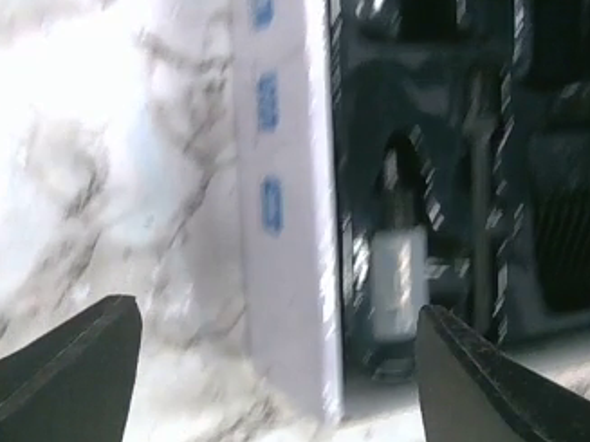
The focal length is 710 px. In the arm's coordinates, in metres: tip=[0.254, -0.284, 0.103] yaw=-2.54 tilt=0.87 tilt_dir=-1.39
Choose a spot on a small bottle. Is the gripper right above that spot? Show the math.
Small bottle: pixel (397, 284)
Going straight down, the gripper lands at: (162, 266)
Error right in the image ≈ 0.055 m
Error up in the image ≈ -0.001 m
Image right, in the arm's axes = (cos(yaw), sin(yaw)) = (cos(-2.54), sin(-2.54)) = (-0.824, -0.566)
Image up, in the arm's axes = (-sin(yaw), cos(yaw)) = (0.566, -0.824)
Move = error right * image right + error up * image up = 0.055 * (-0.824, -0.566) + (-0.001) * (0.566, -0.824) = (-0.046, -0.030) m
Goal = tip + move = (0.254, -0.284) + (-0.046, -0.030) = (0.208, -0.314) m
Distance to move = sqrt((-0.046)^2 + (-0.030)^2) = 0.055 m
Lined up (within 0.02 m)? 0.055 >= 0.02, so no
